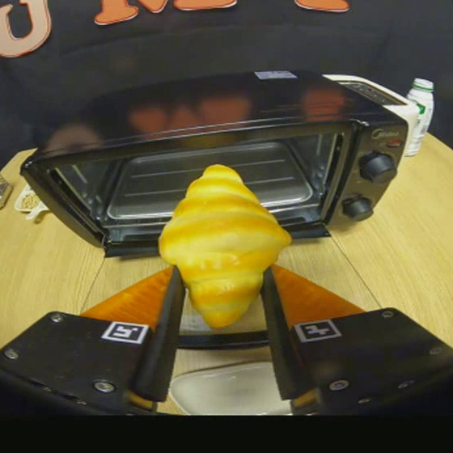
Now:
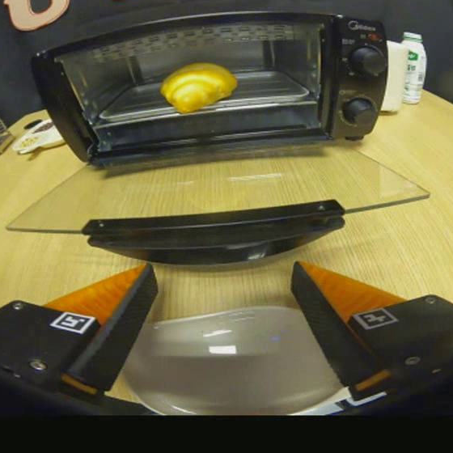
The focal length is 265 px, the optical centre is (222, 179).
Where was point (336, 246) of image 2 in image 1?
hidden
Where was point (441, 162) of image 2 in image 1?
[429, 235]
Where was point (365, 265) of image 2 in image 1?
hidden
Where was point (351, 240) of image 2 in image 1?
hidden
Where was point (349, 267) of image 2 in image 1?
hidden
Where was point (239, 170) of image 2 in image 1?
hidden
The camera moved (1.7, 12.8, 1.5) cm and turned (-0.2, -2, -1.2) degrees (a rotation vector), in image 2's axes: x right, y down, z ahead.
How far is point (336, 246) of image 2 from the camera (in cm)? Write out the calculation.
In image 1: hidden, so can't triangulate
Estimated depth ≈ 18.8 cm
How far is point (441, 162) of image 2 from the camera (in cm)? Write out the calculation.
In image 1: (429, 235)
Lens distortion: too large to triangulate
Estimated depth ≈ 27.0 cm
